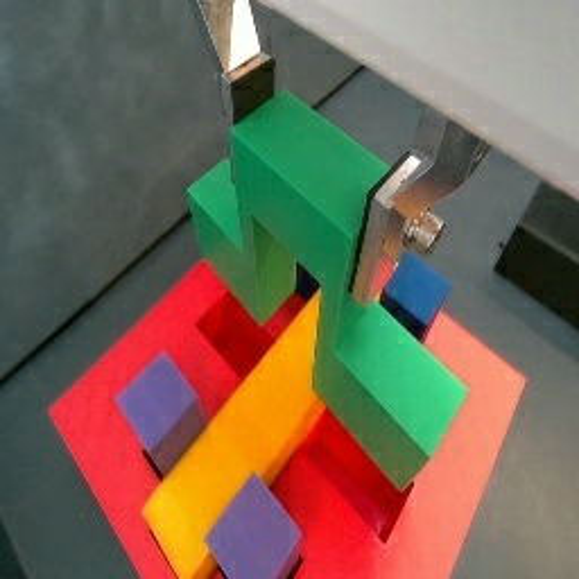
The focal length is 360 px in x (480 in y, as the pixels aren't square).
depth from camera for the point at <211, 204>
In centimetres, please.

20.5 cm

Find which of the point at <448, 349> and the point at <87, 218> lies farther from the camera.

The point at <87, 218>

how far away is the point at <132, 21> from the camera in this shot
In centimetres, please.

34.9 cm

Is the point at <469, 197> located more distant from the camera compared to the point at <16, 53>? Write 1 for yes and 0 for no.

1

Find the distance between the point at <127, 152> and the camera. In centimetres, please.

35.0 cm

